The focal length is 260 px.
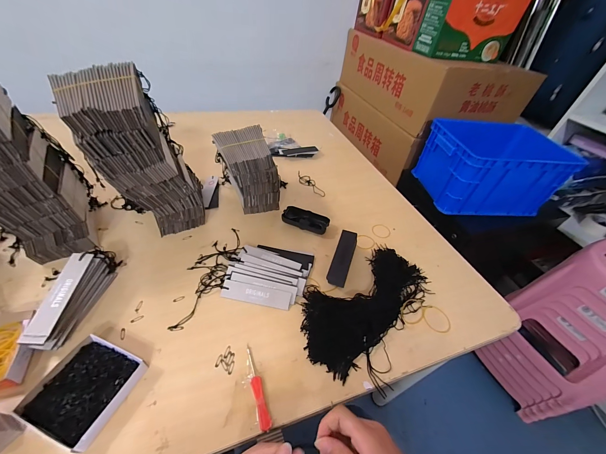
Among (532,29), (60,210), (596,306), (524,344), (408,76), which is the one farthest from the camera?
(532,29)

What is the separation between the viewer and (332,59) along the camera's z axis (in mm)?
1471

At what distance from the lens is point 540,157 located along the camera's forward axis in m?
0.978

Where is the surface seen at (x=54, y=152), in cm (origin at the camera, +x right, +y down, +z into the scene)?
(-45.5, -13.7, 46.9)

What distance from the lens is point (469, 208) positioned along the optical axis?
0.886 meters

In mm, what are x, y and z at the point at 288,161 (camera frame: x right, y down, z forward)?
(-46, -212, 827)

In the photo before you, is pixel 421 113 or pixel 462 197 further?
pixel 421 113

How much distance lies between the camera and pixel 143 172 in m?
0.415

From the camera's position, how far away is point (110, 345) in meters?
0.373

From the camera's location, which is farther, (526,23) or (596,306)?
(526,23)

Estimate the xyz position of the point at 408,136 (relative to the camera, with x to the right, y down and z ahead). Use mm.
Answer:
(439, -377, 1068)

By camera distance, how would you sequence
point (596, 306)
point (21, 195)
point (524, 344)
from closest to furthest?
point (21, 195), point (596, 306), point (524, 344)

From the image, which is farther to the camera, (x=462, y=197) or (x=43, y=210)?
(x=462, y=197)

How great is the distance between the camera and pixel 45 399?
1.060 ft

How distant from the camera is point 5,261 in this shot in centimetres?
46.6

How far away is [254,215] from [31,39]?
2110 millimetres

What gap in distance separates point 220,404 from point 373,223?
48.5 centimetres

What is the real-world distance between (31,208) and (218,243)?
298mm

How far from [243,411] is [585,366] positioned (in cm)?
110.2

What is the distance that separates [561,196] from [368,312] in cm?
124.6

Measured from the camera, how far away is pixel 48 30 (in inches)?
62.76

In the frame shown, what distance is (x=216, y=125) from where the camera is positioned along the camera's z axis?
96.8cm

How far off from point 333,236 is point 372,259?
0.103 m
